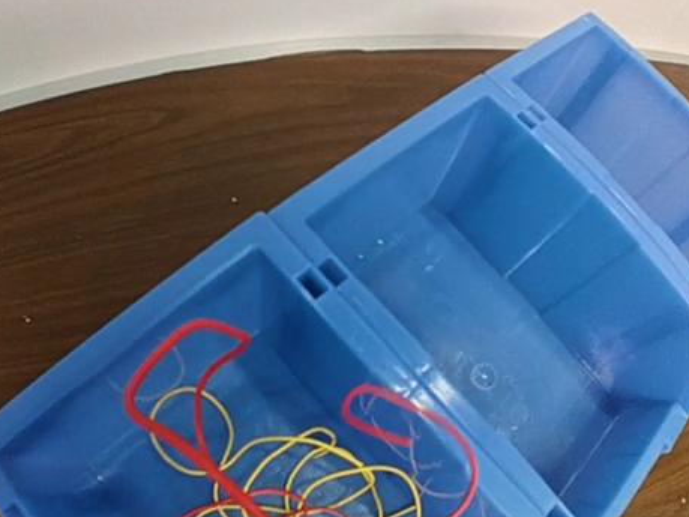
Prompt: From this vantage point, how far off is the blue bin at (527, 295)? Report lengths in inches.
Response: Approximately 12.9 in.

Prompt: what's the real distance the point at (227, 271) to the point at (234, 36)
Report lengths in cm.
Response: Approximately 29.5 cm.

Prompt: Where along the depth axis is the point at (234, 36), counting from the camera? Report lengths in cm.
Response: Approximately 40.2 cm.

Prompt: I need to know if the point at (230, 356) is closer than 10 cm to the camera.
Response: No.

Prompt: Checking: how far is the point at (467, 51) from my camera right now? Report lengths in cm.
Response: Approximately 44.4 cm.

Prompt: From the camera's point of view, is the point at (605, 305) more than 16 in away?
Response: No.

